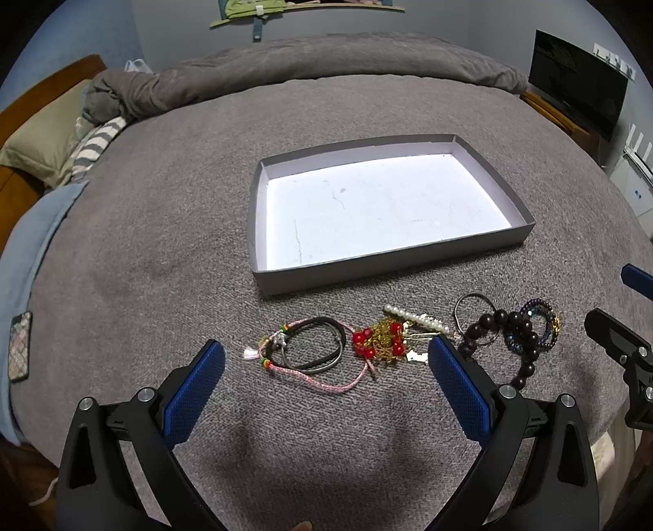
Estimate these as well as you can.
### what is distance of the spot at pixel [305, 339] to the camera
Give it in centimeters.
19.4 cm

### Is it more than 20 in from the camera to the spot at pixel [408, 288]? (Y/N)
N

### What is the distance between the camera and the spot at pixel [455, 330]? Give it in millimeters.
185 mm

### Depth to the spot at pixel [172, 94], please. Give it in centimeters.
57.8 cm

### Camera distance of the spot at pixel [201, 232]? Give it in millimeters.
278 mm

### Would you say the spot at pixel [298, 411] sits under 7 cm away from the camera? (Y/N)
N

